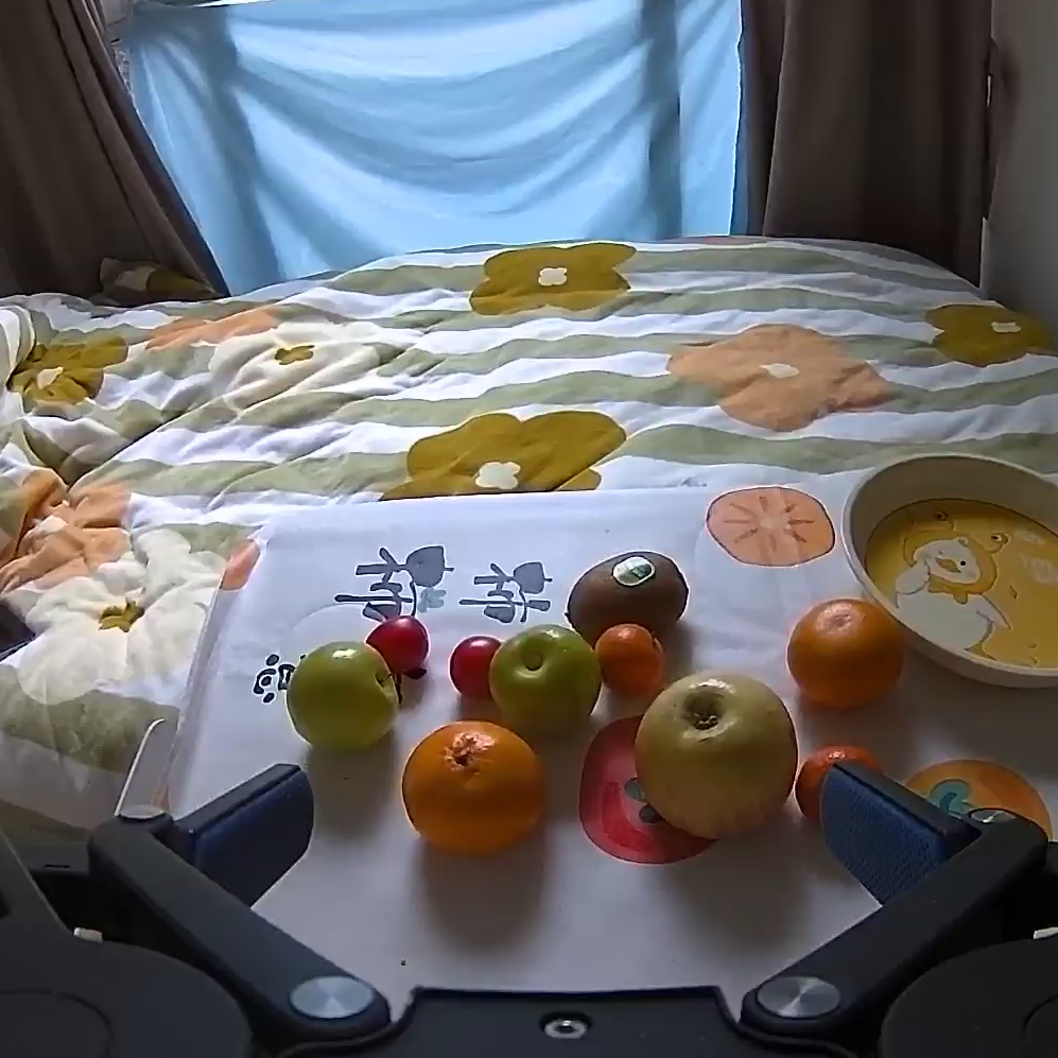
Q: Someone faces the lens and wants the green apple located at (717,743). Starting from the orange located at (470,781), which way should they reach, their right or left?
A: Left.
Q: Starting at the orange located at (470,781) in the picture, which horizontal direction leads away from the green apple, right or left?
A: Left.
